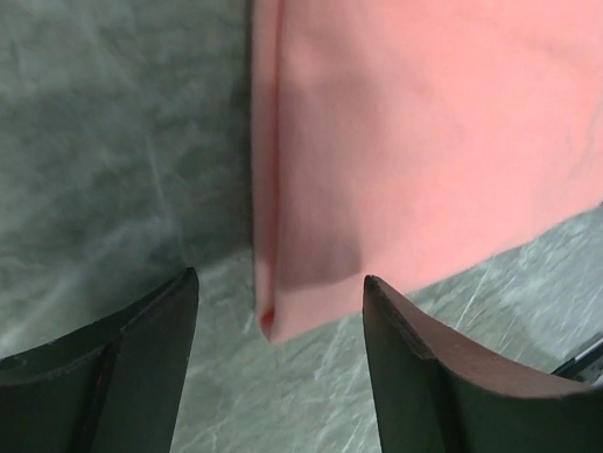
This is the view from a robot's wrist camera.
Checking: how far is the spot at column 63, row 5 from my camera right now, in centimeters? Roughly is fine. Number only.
10
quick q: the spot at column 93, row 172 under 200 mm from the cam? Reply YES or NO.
YES
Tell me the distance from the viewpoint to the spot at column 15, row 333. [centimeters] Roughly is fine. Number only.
13
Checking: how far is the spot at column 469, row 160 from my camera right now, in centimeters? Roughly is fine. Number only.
17
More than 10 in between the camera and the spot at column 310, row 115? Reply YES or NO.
NO
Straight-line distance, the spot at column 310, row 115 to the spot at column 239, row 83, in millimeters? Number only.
22
